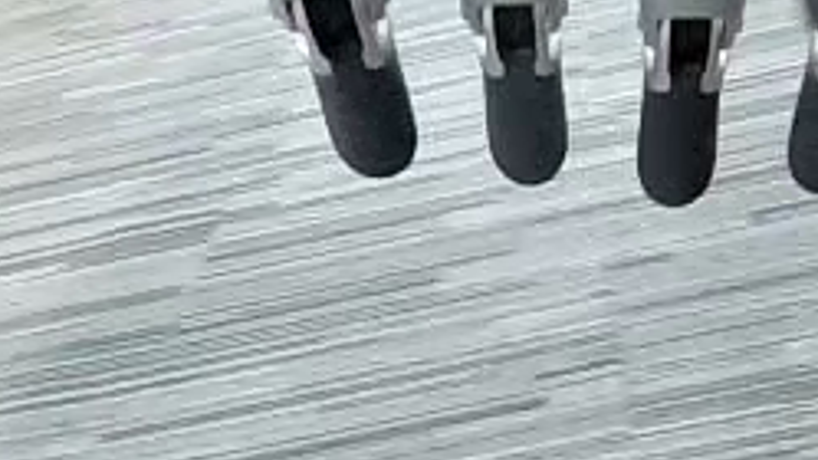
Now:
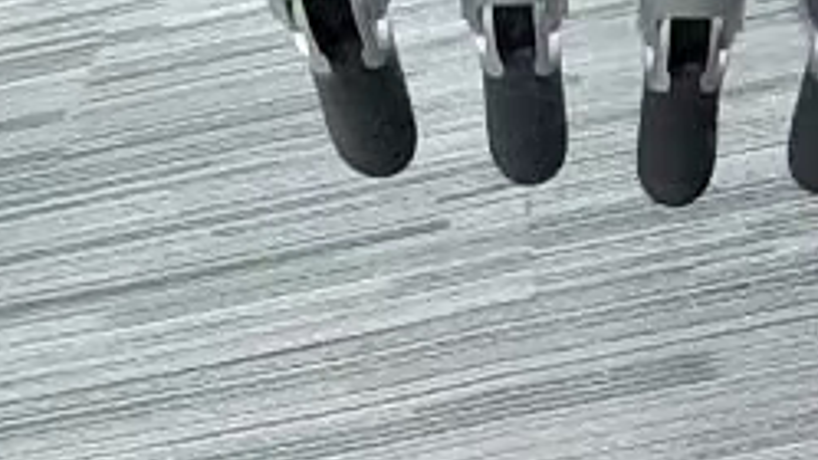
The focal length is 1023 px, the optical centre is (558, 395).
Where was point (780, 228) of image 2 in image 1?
out of view
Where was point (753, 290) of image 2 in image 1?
out of view
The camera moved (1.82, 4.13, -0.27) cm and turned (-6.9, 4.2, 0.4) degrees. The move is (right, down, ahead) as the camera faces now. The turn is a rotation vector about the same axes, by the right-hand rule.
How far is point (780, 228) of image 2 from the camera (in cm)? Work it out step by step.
Match in image 1: out of view, so can't triangulate
Depth by eye ≈ 69.9 cm
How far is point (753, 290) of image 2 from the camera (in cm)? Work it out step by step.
Match in image 1: out of view, so can't triangulate
Depth by eye ≈ 66.4 cm
